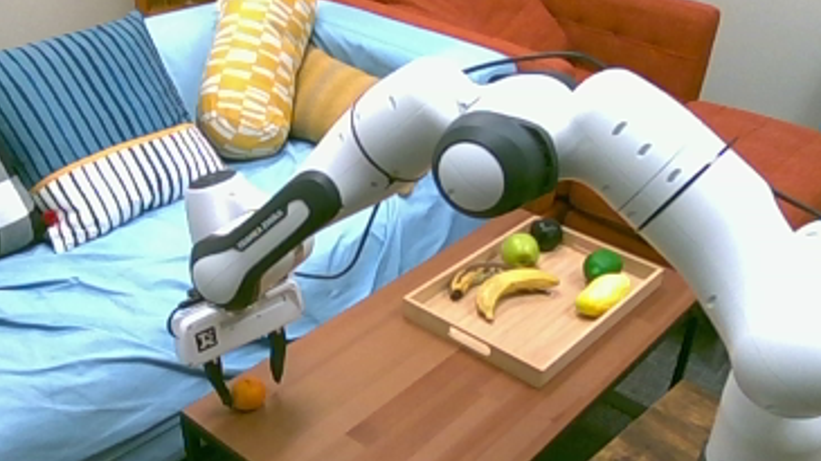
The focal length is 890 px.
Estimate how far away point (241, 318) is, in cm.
128.0
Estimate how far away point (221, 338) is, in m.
1.27
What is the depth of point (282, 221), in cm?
101.2
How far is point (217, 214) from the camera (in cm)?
116.8
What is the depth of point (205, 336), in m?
1.25
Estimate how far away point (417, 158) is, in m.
0.94
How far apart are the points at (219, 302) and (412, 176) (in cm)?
29.7
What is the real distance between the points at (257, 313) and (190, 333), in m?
0.11
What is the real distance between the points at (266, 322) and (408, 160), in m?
0.45
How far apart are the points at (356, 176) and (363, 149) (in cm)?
3.4
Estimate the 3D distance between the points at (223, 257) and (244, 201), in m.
0.12
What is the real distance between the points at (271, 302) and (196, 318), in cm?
12.0
